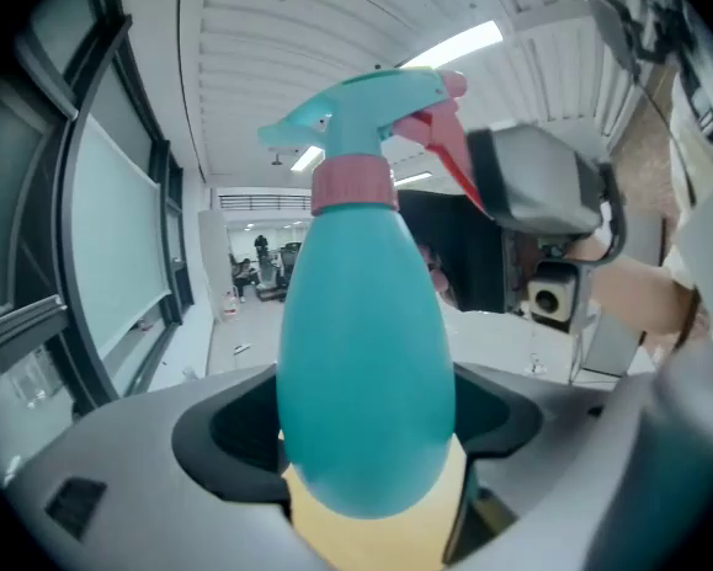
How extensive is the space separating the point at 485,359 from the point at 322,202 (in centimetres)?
234.1

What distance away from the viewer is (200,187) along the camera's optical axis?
2.612 meters

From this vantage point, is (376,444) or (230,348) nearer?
(376,444)

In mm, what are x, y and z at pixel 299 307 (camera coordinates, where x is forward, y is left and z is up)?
(77, 24, -9)

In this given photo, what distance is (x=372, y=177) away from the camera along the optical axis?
7.5 centimetres

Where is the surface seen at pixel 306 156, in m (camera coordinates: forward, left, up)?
(2.501, 0.812, 2.015)

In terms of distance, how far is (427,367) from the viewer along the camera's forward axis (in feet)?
0.230

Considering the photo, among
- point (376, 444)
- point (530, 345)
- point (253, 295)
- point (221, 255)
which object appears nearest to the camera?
point (376, 444)

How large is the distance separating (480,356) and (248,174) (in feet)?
17.359

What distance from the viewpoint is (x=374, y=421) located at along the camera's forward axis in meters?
0.064

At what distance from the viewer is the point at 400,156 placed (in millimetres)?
3209

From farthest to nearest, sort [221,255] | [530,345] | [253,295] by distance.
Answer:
1. [253,295]
2. [221,255]
3. [530,345]

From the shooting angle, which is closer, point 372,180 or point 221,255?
point 372,180

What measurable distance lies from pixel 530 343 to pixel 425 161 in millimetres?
3753

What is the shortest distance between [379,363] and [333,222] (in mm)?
60

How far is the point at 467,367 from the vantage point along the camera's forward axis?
3.33 inches

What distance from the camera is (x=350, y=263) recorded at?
0.071 metres

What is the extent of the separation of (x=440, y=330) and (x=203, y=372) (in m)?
2.156

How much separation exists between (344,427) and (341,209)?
0.299 feet

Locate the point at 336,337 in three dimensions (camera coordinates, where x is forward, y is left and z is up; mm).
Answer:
(69, 7, -20)

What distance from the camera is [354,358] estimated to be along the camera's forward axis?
2.63 inches

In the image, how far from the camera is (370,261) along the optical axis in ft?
0.233

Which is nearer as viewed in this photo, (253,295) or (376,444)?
(376,444)
